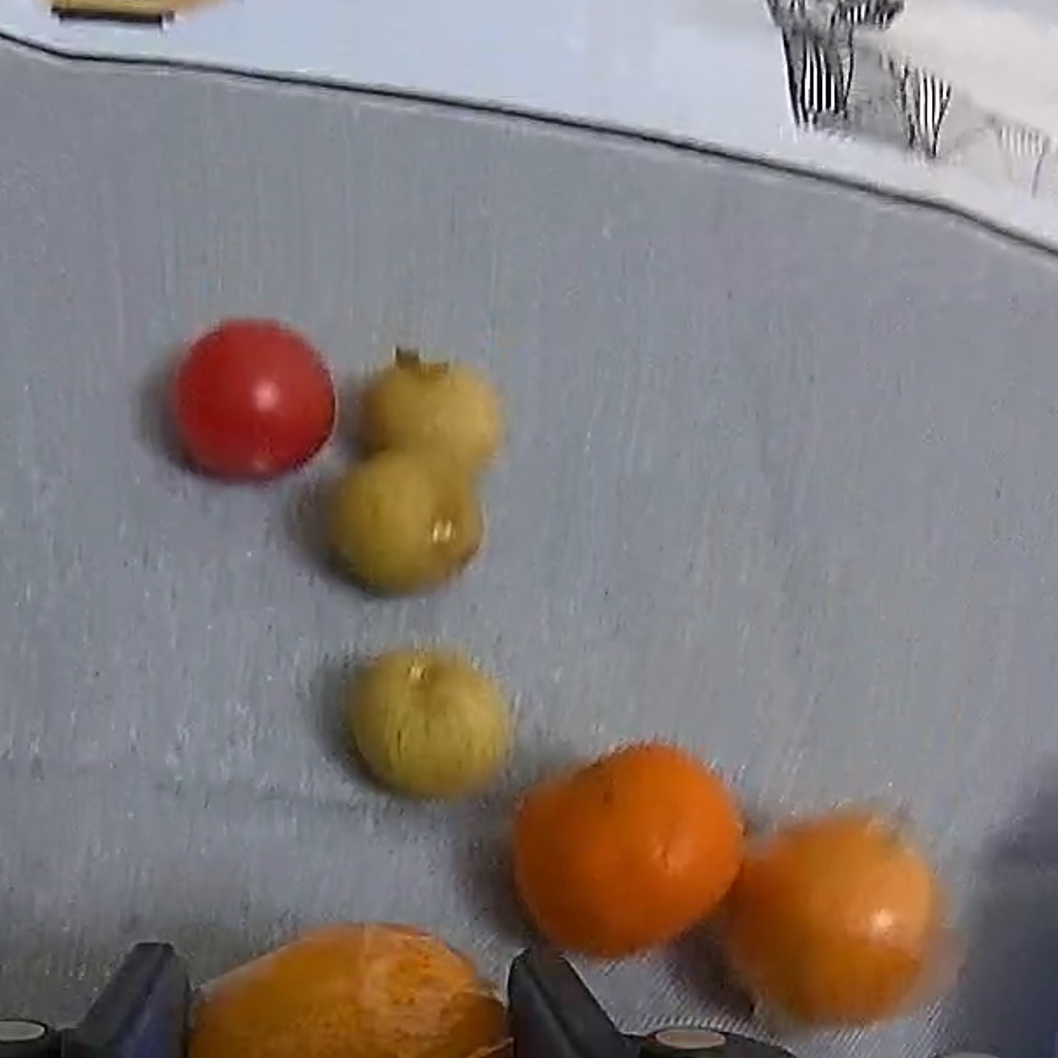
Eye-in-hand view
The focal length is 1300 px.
**Question:** If the red tomato at (250, 397) were slid sideways to the farther side edge of the photo, which edge would it reach, right or left?
**Answer:** Right.

**Question:** If the camera image were flipped horizontally, on which side of the small yellow fruit at (425, 405) would the red tomato at (250, 397) appear, left or right?
**Answer:** Right.

**Question:** With y pointing up, when moving the mouse from the small yellow-green fruit at (435, 728) to the small yellow fruit at (425, 405), is the vertical offset positive or negative?
**Answer:** Positive.

